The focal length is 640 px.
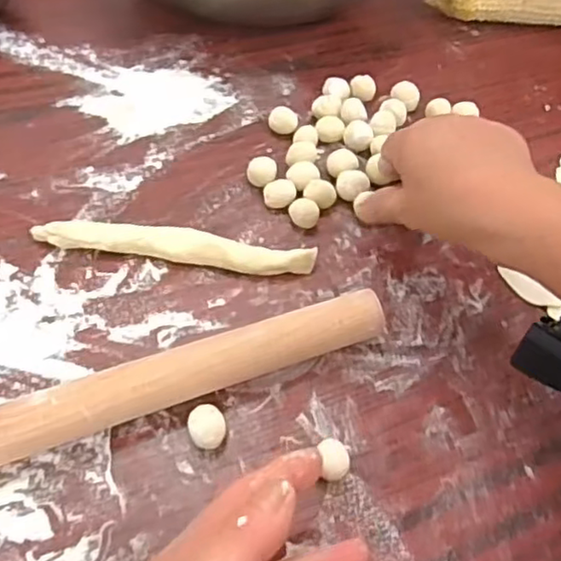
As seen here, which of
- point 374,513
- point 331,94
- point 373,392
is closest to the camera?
point 374,513

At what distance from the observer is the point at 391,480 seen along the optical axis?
1.105ft

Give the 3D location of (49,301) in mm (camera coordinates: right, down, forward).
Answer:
(-135, 10, 403)

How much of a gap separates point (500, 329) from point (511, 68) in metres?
0.293

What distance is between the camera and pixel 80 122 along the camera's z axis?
50.1 cm

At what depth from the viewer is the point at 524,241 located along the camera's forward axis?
29.4cm

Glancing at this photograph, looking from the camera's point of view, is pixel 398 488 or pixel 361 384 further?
pixel 361 384

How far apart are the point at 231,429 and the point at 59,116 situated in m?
0.293

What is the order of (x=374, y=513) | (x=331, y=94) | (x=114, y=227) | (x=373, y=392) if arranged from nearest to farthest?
1. (x=374, y=513)
2. (x=373, y=392)
3. (x=114, y=227)
4. (x=331, y=94)

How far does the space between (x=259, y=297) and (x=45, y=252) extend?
0.137 meters

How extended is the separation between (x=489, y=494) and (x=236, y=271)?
0.639 feet

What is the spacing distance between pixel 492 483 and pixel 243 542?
16.5cm

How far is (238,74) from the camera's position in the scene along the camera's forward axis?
0.544 meters

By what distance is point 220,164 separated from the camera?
0.475m

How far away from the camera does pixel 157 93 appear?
521mm

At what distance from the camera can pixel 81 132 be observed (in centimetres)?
49.3

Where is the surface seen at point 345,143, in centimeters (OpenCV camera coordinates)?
(5.1, -10.6, 48.3)

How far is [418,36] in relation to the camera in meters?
0.591

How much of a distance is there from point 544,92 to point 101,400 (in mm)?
441

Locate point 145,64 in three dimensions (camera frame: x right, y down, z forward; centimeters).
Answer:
(-11.4, -18.6, 54.8)

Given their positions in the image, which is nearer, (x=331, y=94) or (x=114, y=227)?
(x=114, y=227)

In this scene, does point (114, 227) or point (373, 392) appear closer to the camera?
point (373, 392)

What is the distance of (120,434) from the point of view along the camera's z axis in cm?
35.3
